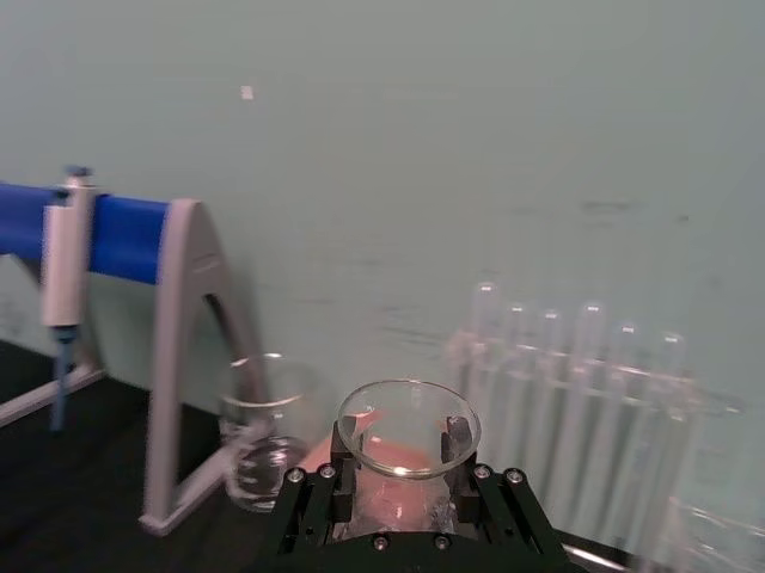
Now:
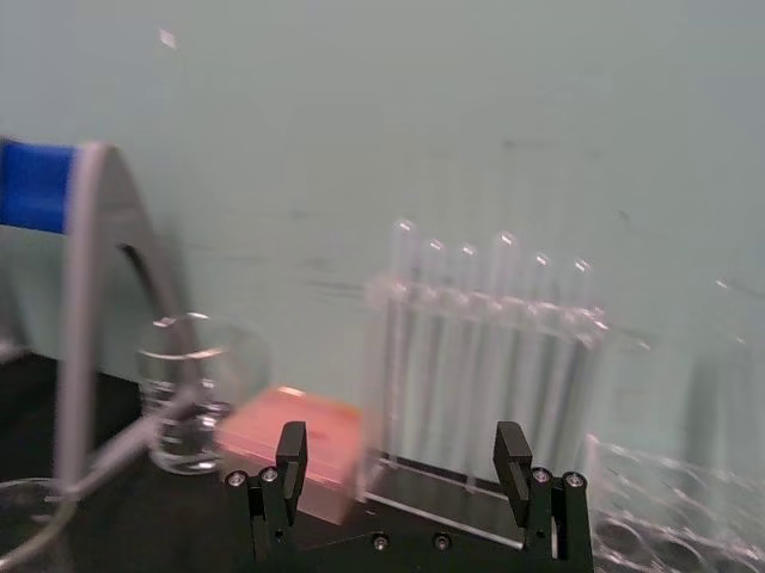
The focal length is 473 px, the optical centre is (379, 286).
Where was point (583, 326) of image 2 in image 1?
[671, 394]
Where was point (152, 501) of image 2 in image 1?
[232, 541]
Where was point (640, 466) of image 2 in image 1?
[727, 536]
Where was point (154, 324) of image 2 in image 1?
[232, 364]
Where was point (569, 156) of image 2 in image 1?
[660, 223]
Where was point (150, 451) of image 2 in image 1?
[227, 487]
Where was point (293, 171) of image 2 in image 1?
[370, 222]
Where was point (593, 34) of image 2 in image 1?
[692, 102]
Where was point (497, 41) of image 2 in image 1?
[588, 106]
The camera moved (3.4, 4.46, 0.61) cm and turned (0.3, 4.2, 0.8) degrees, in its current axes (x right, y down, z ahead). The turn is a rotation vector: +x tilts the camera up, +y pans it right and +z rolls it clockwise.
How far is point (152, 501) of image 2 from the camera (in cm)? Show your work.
Same point in image 1: (232, 541)
Lens distortion: small
Corrected for the turn = (232, 541) rotated by (-0.3, -4.2, -0.8) degrees = (196, 553)
Shift in y = 553 - 501 = 52 px
Pixels from centre = 553 - 286 = 267 px
Depth = (focal length · move down - pixels from centre · move ahead) / shift = (473 · 4.46 - 267 · 0.61) / 52 = (2109.58 - 162.87) / 52 = 1946.71 / 52 = 37.4 cm
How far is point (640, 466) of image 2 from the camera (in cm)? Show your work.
Same point in image 1: (727, 536)
Lens distortion: small
Corrected for the turn = (727, 536) rotated by (-0.3, -4.2, -0.8) degrees = (680, 522)
Shift in y = 522 - 466 = 56 px
Pixels from centre = 522 - 286 = 236 px
Depth = (focal length · move down - pixels from centre · move ahead) / shift = (473 · 4.46 - 236 · 0.61) / 56 = (2109.58 - 143.96) / 56 = 1965.62 / 56 = 35.1 cm
